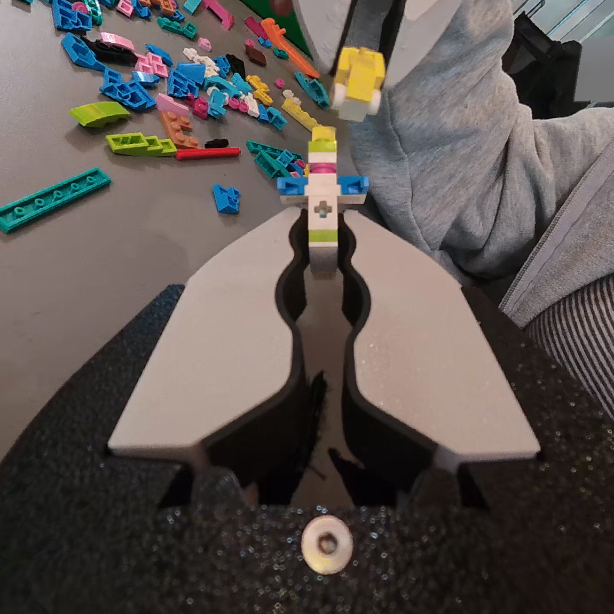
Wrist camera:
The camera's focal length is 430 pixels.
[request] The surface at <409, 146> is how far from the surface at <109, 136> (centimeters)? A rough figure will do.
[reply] Approx. 17 cm.
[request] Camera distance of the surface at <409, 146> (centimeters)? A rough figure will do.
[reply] Approx. 26 cm.
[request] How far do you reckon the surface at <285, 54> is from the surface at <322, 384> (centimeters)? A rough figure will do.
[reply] Approx. 33 cm.
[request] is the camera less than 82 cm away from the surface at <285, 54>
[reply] Yes.
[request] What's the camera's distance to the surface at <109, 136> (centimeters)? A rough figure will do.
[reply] Approx. 18 cm.
